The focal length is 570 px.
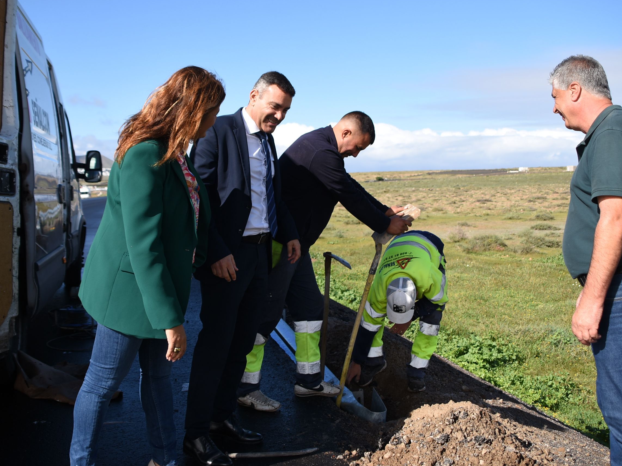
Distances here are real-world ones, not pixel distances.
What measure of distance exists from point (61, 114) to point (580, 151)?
234 inches

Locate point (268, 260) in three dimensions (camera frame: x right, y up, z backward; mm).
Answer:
(-279, -178, -3738)

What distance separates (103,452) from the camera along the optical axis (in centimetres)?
342

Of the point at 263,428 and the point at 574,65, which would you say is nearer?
the point at 574,65

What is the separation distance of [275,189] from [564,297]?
789cm

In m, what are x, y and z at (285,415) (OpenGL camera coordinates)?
(-0.18, -1.31, -4.09)

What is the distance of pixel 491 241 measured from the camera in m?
17.2

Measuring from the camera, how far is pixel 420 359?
189 inches

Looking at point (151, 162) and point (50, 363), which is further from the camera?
point (50, 363)

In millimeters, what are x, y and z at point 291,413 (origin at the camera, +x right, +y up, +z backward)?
(-141, -1309, -4116)

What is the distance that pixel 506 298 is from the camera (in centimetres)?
987

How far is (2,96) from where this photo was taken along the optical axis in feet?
10.8

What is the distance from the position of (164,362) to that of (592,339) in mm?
2041

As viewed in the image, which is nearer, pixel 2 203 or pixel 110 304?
pixel 110 304

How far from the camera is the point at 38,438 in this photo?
11.8ft

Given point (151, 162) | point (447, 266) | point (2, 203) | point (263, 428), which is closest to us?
point (151, 162)

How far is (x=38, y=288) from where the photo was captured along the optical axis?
4.14m

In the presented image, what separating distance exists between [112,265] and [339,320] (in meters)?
4.49

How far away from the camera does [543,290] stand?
1047 cm

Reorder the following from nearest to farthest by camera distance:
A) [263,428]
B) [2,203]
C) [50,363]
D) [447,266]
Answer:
[2,203], [263,428], [50,363], [447,266]

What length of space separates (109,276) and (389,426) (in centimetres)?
226

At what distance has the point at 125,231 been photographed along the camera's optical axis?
2.43m

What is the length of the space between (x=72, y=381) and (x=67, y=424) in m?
0.63
